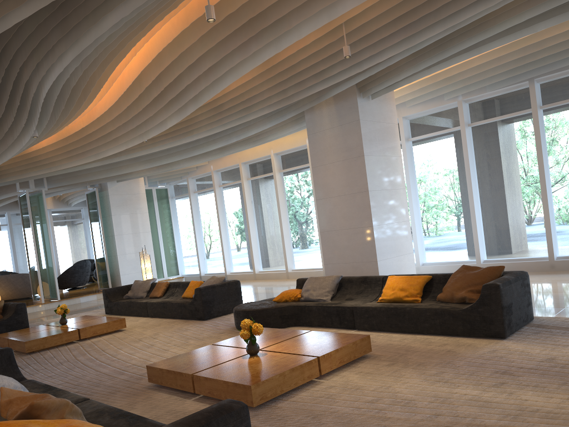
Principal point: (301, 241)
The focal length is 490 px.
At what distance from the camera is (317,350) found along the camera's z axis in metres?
4.63

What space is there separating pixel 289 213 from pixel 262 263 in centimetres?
194

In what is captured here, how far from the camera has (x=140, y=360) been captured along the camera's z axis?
20.0ft

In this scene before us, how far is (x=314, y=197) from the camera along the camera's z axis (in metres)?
12.8

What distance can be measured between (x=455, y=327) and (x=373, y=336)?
39.2 inches

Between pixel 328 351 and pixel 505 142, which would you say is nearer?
pixel 328 351

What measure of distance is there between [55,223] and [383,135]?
56.7 ft

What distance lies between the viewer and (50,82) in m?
5.98

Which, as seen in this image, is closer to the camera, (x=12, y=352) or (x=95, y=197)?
(x=12, y=352)

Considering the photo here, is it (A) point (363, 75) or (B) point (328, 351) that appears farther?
(A) point (363, 75)

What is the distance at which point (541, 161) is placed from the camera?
8.96m

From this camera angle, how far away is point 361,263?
351 inches

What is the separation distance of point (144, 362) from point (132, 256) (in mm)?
10246

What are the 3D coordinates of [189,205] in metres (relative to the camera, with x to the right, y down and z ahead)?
(-3.84, -1.25, 16.92)

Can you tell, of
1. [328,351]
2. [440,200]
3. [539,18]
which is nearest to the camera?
[328,351]

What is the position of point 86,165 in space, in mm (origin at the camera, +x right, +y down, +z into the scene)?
(-5290, -1881, 12114)

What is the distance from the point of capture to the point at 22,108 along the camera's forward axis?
7.79 metres

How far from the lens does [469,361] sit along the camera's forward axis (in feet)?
14.4

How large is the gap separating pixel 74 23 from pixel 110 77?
3.10 metres

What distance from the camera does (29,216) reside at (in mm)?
13770

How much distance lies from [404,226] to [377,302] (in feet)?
11.1

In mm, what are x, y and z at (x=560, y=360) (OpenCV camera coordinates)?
(2177, 990, 4135)

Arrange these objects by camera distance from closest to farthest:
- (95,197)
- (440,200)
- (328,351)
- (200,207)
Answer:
(328,351) → (440,200) → (95,197) → (200,207)
